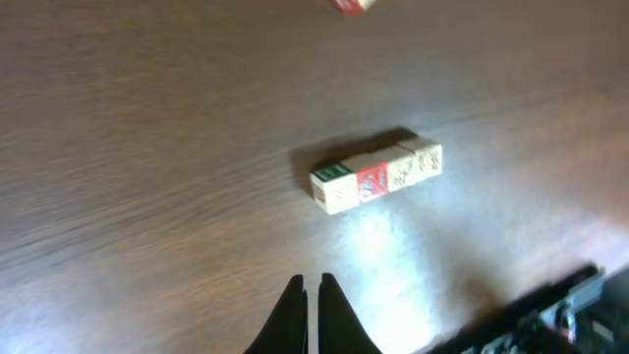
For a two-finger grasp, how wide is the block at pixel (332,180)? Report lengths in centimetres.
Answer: 3.9 cm
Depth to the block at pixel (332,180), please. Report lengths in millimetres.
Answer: 263 mm
